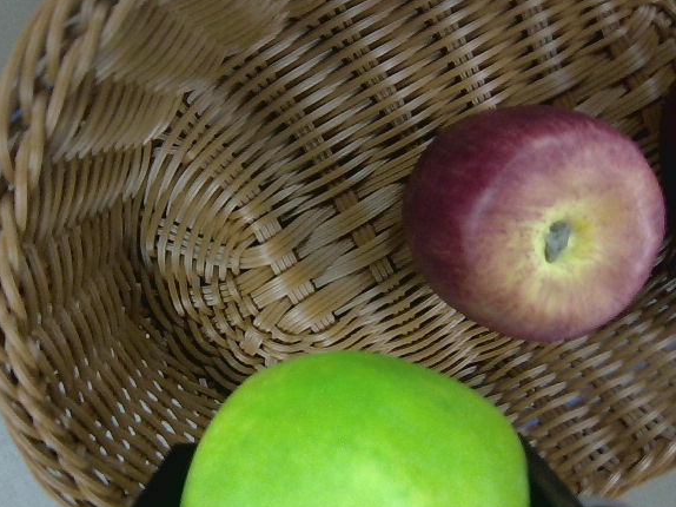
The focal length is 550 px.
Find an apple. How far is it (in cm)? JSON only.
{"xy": [536, 211], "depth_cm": 15.8}
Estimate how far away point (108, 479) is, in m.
0.177
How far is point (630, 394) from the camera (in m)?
0.229
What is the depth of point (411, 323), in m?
0.238
